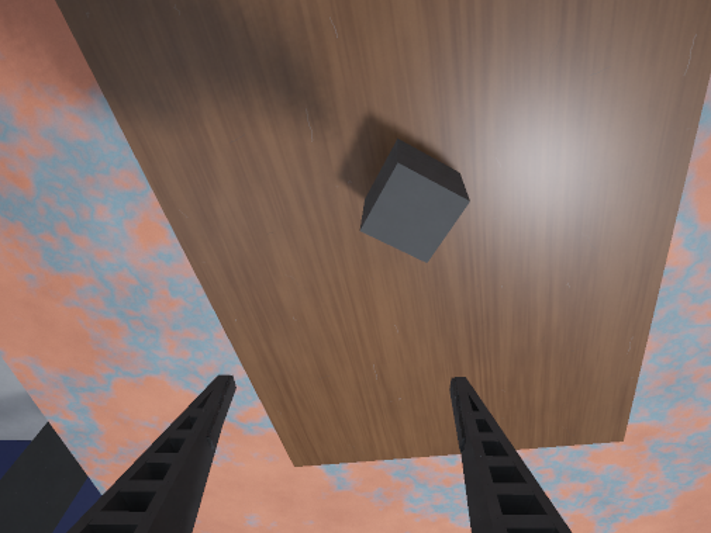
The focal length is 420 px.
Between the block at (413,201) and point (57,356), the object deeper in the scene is point (57,356).
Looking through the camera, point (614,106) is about 7.5 inches away.
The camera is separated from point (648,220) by 8.6 inches.
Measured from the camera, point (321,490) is 15.1 inches away.
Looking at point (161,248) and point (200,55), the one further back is point (161,248).
